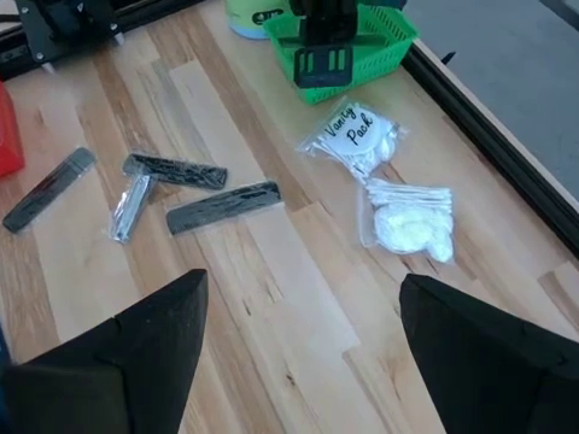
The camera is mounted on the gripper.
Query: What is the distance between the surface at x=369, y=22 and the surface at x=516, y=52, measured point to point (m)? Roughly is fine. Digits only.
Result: 1.45
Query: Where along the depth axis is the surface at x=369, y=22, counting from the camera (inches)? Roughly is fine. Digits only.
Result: 20
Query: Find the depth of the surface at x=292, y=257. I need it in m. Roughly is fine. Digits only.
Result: 0.40
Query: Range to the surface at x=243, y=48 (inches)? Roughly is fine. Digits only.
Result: 21
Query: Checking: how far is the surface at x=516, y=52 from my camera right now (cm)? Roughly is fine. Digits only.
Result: 164
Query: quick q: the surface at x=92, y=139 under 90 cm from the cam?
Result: Yep.
